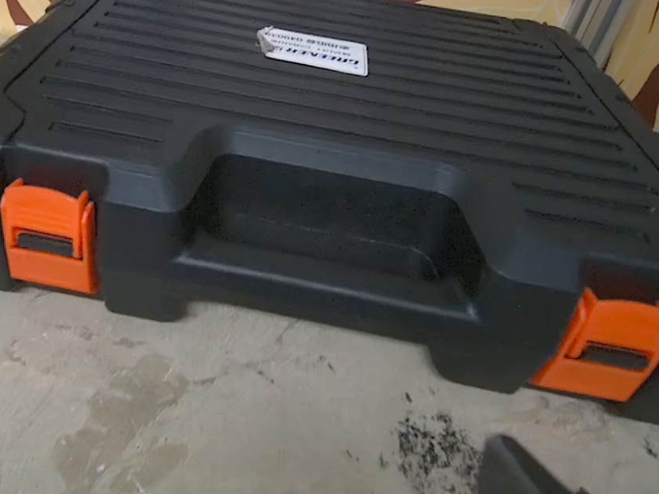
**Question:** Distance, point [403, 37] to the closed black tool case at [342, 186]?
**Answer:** 6.1 in

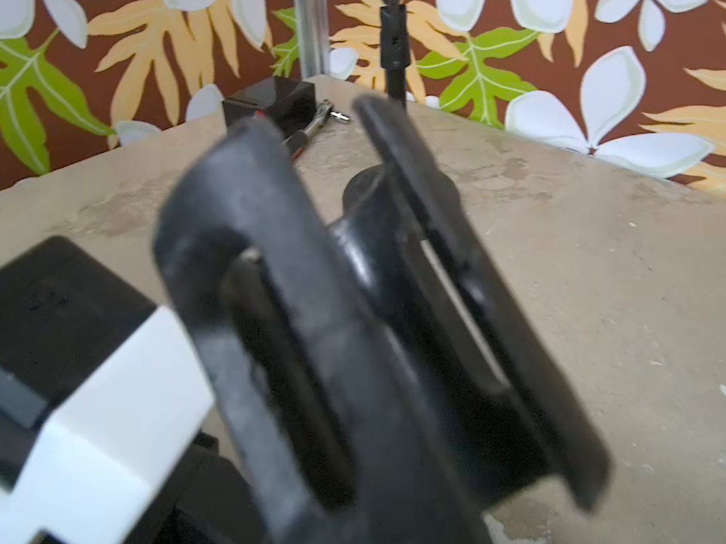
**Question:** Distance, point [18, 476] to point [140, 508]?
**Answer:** 0.9 in

